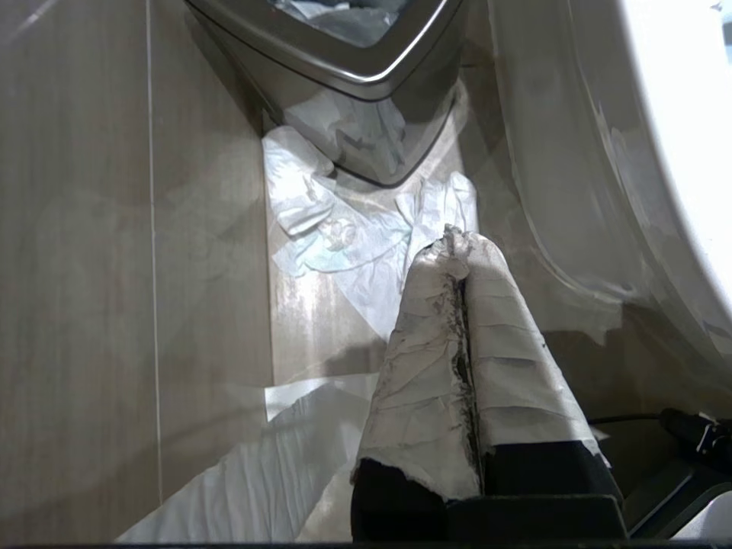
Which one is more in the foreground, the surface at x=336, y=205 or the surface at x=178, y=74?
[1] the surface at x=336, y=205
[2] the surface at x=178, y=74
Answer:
2
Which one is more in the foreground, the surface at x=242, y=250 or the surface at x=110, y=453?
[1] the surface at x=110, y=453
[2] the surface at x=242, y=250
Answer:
1
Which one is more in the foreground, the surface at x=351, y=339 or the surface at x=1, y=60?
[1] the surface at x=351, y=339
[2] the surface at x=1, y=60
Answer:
2
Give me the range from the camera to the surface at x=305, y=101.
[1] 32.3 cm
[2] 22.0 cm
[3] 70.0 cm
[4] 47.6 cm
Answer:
4
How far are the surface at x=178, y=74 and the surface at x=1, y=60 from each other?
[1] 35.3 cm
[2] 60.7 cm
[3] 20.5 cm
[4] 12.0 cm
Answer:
3
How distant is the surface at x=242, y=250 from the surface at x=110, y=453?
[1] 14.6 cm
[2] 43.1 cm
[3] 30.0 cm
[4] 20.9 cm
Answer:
3
